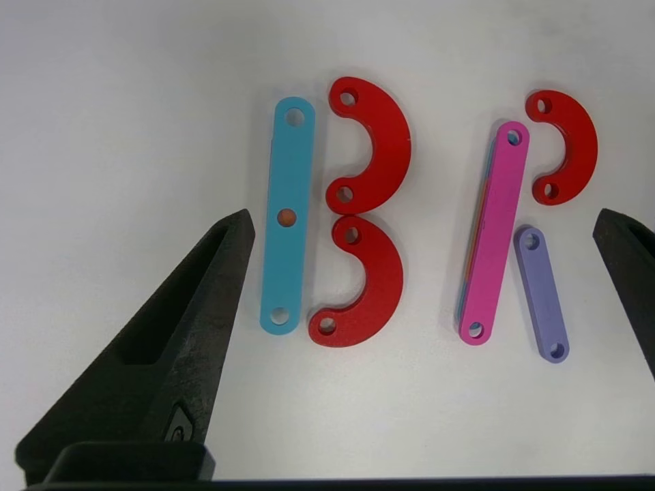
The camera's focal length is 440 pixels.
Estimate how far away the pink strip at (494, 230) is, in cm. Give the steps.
Physical size ≈ 13.1 cm
Edges: (473, 344), (515, 122)
Size in the image = sqrt((515 - 473)^2 + (344 - 122)^2) = 226 px
Depth = focal length * physical size / size in the image = 440 * 13.1 / 226 = 25.5 cm
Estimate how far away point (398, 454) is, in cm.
25.8
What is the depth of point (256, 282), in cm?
23.1
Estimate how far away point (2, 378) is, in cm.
20.6
